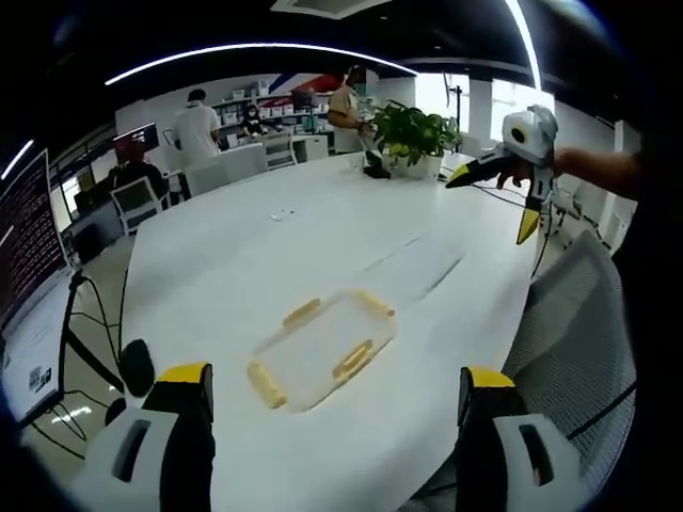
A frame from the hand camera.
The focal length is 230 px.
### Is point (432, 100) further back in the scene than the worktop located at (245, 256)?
Yes

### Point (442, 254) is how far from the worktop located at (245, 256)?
41 centimeters

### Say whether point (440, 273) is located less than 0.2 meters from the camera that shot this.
No

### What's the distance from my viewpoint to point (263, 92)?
444 centimeters

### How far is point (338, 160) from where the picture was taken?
120 centimeters

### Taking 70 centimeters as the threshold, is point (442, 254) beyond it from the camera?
No

